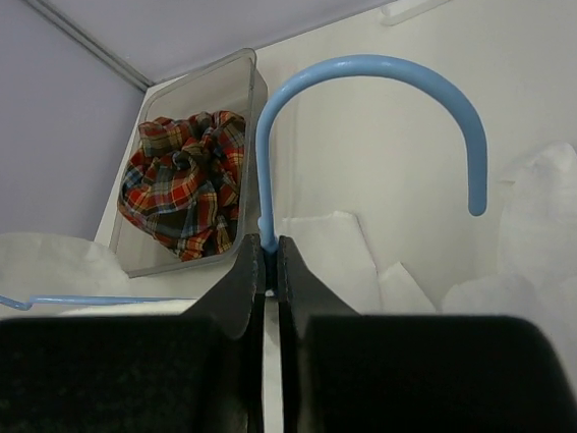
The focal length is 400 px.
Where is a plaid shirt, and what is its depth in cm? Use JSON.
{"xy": [179, 188], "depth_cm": 62.1}
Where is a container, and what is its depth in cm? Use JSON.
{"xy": [229, 84], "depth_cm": 81.3}
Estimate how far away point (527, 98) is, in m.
0.52
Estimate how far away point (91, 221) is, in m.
0.97
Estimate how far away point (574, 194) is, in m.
0.41
